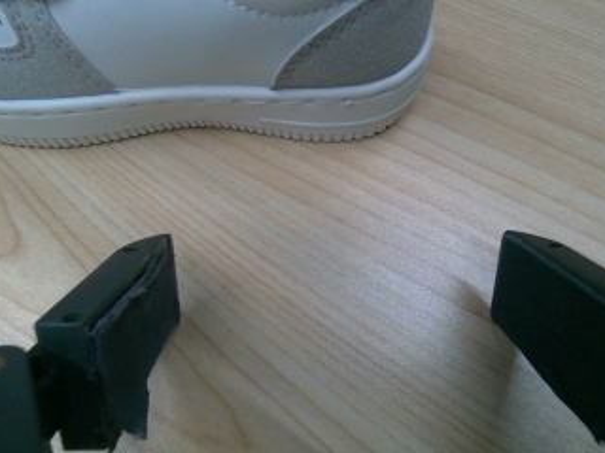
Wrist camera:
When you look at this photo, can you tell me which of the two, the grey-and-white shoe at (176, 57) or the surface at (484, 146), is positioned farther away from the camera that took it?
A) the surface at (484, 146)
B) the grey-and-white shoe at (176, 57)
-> A) the surface at (484, 146)
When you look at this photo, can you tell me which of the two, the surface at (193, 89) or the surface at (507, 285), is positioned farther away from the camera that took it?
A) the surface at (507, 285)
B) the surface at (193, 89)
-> B) the surface at (193, 89)
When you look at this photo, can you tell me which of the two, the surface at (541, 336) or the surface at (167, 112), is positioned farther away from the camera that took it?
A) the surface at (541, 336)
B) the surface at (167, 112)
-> B) the surface at (167, 112)
